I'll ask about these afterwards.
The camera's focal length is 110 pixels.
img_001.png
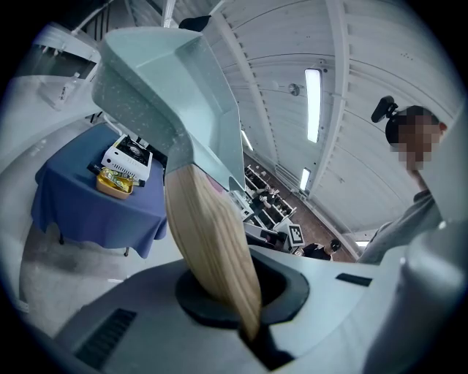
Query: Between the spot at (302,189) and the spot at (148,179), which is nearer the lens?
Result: the spot at (148,179)
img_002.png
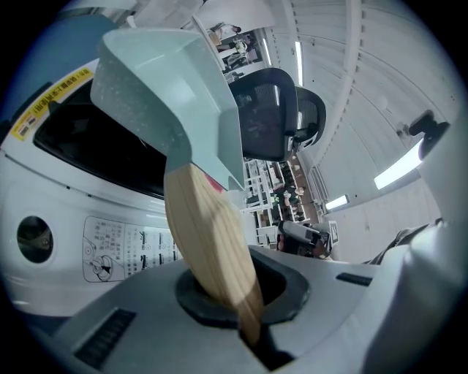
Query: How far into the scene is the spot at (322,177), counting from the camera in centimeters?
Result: 334 cm
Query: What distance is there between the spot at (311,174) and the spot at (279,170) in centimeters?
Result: 130 cm
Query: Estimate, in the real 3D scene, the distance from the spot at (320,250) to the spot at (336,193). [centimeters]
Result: 380 cm
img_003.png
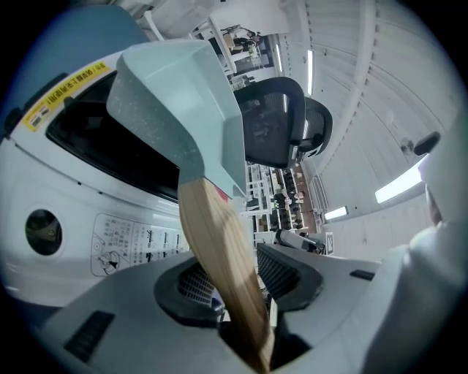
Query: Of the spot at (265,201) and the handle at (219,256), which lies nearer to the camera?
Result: the handle at (219,256)
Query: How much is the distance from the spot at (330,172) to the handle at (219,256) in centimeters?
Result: 413 cm
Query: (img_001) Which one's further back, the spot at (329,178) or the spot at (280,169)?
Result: the spot at (280,169)
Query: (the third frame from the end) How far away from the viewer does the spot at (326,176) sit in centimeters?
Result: 242 cm
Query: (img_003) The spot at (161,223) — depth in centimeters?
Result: 9 cm
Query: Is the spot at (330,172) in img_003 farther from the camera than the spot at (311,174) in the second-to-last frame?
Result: nope
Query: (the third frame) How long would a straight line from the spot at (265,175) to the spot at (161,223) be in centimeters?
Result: 445 cm
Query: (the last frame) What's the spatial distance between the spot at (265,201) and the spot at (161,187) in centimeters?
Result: 273 cm
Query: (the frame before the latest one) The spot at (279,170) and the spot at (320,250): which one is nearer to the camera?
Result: the spot at (320,250)
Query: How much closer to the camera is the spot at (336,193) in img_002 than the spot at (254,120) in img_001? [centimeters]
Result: 78 cm
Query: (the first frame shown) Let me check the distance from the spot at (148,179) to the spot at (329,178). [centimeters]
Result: 352 cm
